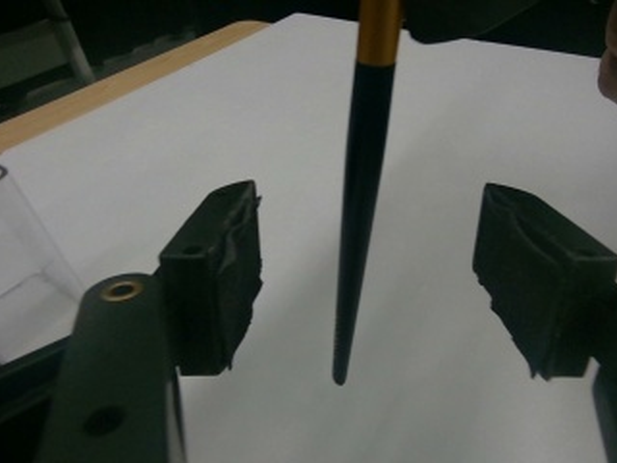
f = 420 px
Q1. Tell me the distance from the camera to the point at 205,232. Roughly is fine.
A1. 8 centimetres

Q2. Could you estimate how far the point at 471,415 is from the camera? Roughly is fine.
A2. 16 centimetres

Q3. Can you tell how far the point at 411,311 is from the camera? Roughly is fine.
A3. 20 centimetres

